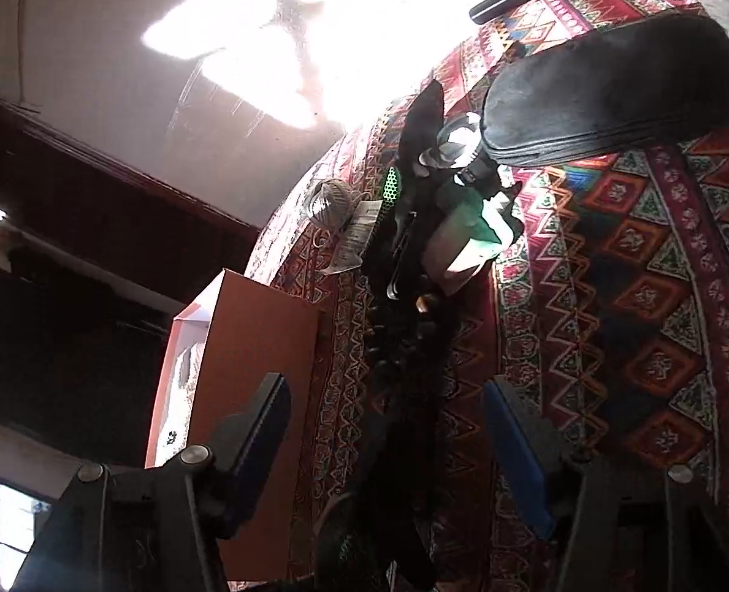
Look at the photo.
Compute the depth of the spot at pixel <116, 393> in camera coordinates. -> about 185 centimeters
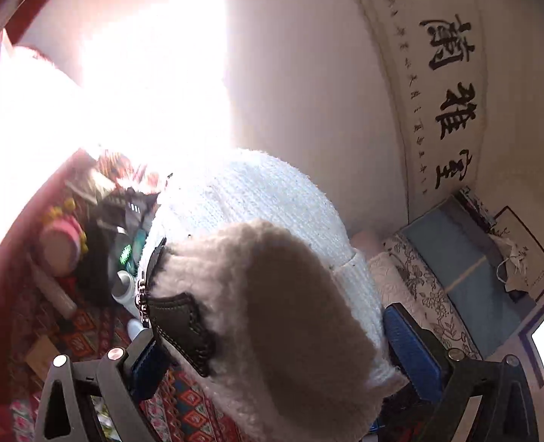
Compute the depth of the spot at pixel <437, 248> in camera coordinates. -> about 109 centimeters
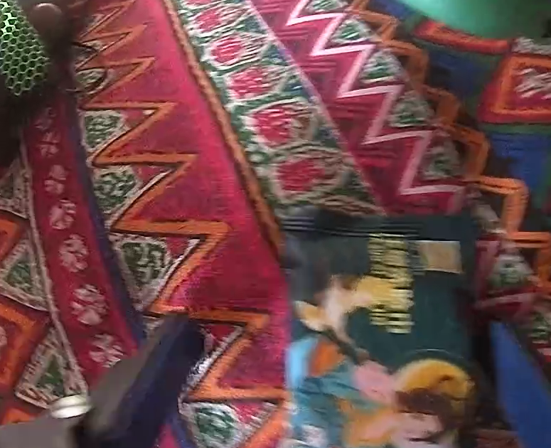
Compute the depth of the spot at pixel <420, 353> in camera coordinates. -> about 10 centimeters
